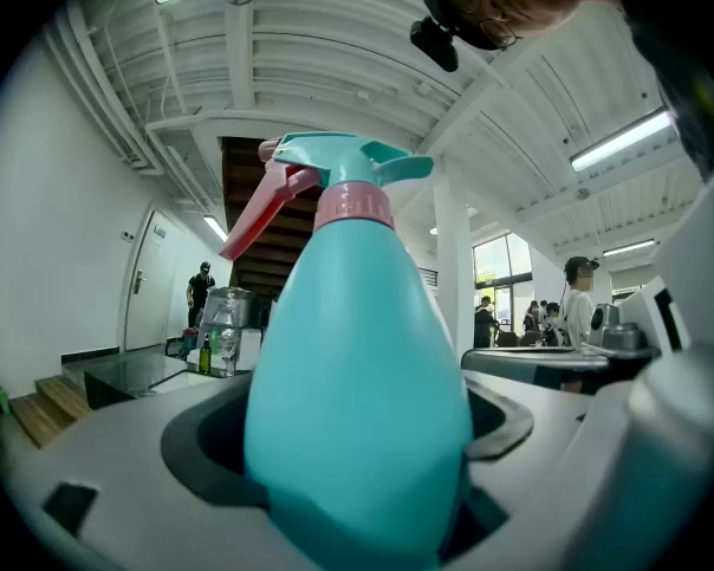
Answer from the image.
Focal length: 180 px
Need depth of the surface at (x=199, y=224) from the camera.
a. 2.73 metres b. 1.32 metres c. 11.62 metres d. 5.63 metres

a. 2.73 metres

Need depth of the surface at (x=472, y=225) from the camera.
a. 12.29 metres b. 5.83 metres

b. 5.83 metres

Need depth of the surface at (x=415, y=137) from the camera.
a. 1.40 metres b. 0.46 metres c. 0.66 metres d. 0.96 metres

a. 1.40 metres

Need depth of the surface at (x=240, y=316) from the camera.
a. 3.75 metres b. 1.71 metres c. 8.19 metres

b. 1.71 metres

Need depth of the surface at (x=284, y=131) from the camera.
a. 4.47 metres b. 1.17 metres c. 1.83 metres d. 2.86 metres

b. 1.17 metres

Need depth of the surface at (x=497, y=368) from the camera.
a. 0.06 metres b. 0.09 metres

b. 0.09 metres

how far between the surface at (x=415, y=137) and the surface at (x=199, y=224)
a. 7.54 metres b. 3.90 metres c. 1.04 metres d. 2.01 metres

b. 3.90 metres

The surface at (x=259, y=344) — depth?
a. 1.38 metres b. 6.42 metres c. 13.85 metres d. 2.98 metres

a. 1.38 metres

